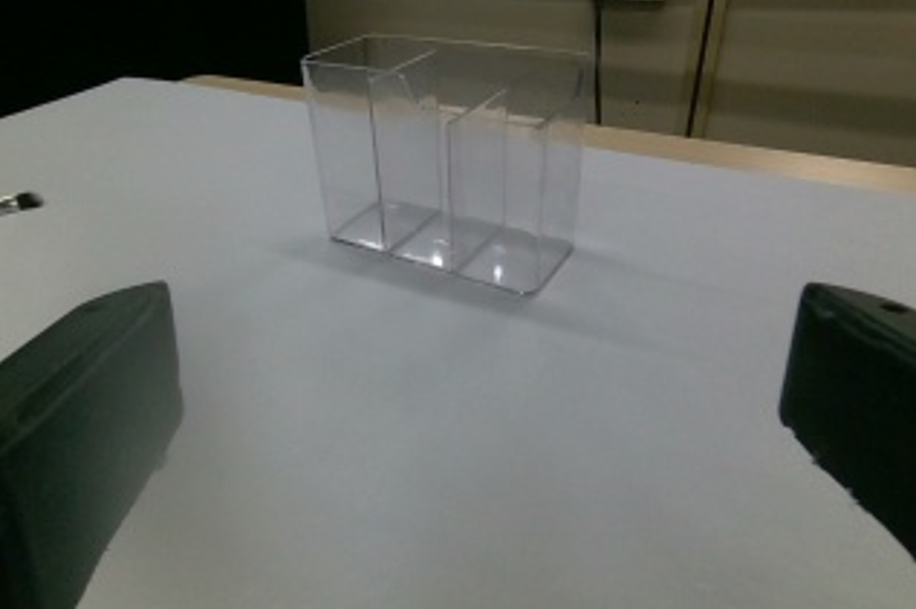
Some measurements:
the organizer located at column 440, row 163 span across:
13.2cm
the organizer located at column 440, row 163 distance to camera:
28.5cm
